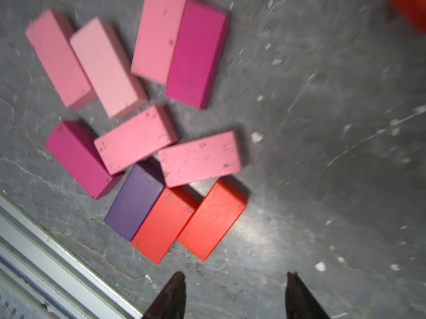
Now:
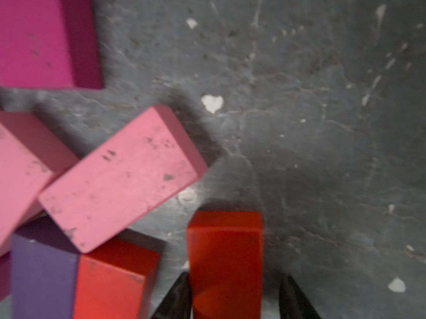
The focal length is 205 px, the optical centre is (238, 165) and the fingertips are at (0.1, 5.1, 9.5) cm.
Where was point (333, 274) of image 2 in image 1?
[289, 248]
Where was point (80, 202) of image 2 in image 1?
[178, 161]
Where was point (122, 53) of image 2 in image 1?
[222, 97]
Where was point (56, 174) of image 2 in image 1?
[171, 143]
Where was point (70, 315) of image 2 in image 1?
[145, 217]
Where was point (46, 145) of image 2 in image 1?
[168, 126]
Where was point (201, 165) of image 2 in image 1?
[241, 165]
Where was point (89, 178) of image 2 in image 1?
[188, 152]
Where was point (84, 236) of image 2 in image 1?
[172, 178]
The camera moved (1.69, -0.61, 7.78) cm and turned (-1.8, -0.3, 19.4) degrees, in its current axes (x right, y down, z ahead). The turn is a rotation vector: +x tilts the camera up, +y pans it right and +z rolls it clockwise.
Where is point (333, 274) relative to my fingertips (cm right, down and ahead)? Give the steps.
Same point in image 1: (289, 248)
Lens distortion: small
With the camera's turn undone = (289, 248) rotated by (1.8, 0.3, -19.4) degrees = (313, 219)
Parallax in y = 219 − 274 = -55 px
Pixels from centre = 219 − 165 = 54 px
Depth = (focal length × move down − pixels from centre × move ahead) ÷ parallax = (205 × (-0.61) − 54 × 7.78) ÷ (-55) = (-125.05 − 420.12) ÷ (-55) = -545.17 ÷ (-55) = 9.9 cm
Right of the camera ≈ 4.6 cm
Down from the camera ≈ 4.9 cm
From the fingertips = (right, down, depth) − fingertips = (4.6, 4.9, 9.9) − (0.1, 5.1, 9.5) = (4.5, -0.2, 0.4) cm
Is that point where the fingertips would close? maybe
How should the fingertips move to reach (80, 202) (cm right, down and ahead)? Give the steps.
Same point in image 1: (178, 161)
Lens distortion: small
With the camera's turn undone = (178, 161) rotated by (1.8, 0.3, -19.4) degrees = (180, 175)
Parallax in x = 180 − 80 = 100 px
Pixels from centre = 180 − 238 = -58 px
Depth = (focal length × move right − pixels from centre × move ahead) ÷ parallax = (205 × 1.69 − (-58) × 7.78) ÷ 100 = (346.45 − (-451.24)) ÷ 100 = 797.69 ÷ 100 = 8.0 cm
Right of the camera = (x − centre x) × depth ÷ focal length = (80 − 238) × 8.0 ÷ 205 = -6.2 cm
Down from the camera = (y − centre y) × depth ÷ focal length = (202 − 165) × 8.0 ÷ 205 = 1.4 cm
From the fingertips = (right, down, depth) − fingertips = (-6.2, 1.4, 8.0) − (0.1, 5.1, 9.5) = (-6.3, -3.7, -1.5) cm
Is that point where the fingertips would close? no
